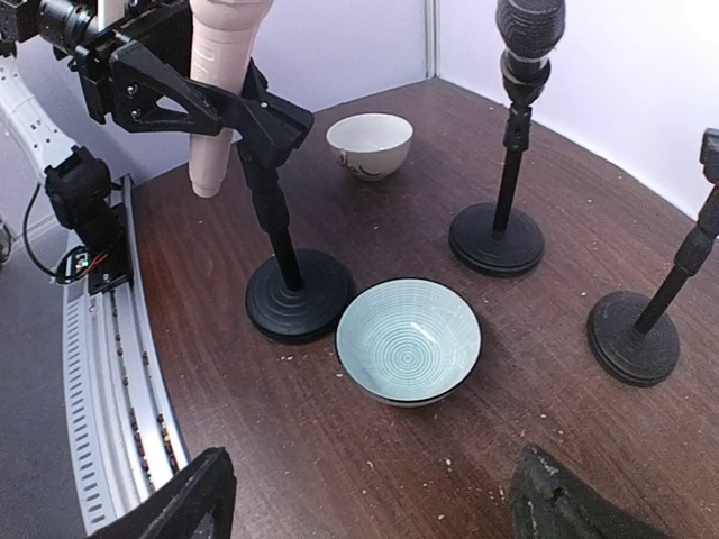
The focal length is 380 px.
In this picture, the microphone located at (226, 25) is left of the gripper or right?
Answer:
Confirmed: left.
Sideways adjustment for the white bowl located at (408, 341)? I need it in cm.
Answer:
Roughly 3.4 centimeters right for the white bowl located at (408, 341).
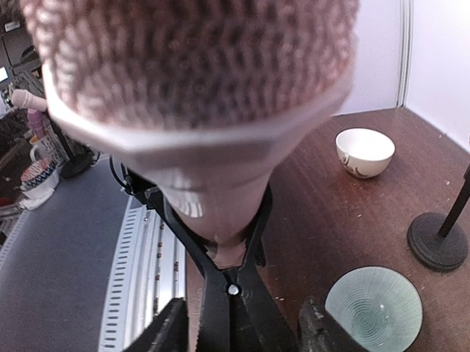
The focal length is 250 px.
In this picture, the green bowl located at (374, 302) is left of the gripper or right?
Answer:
Confirmed: right.
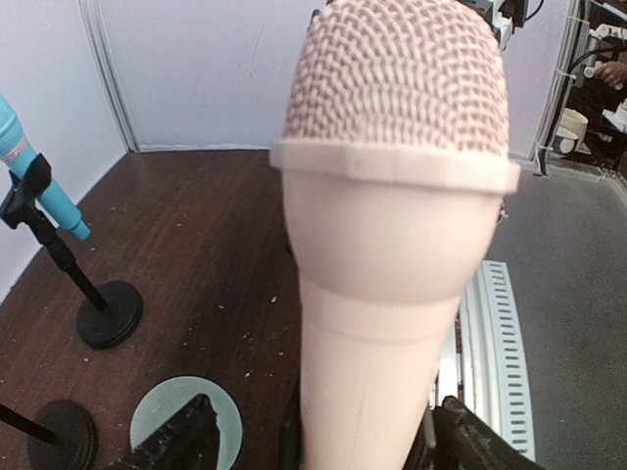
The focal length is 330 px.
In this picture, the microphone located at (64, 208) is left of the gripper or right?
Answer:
Confirmed: left.
